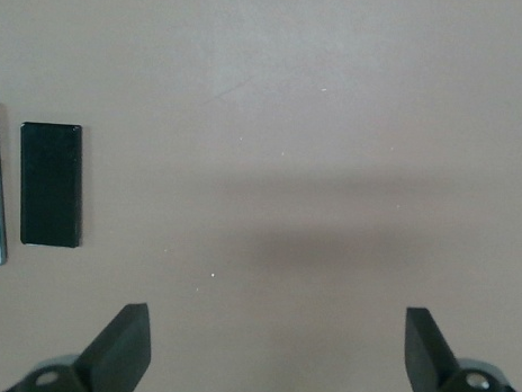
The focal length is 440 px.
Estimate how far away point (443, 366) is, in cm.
11.4
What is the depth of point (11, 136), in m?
0.544
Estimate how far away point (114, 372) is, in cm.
12.2
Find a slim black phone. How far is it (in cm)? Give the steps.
Location: (50, 145)
Opposite edges: (50, 244), (52, 124)
Size in the image = sqrt((52 - 50)^2 + (244 - 124)^2) = 120 px
True size ≈ 15.3 cm
Distance from the camera = focal length * true size / size in the image = 440 * 15.3 / 120 = 56.1 cm
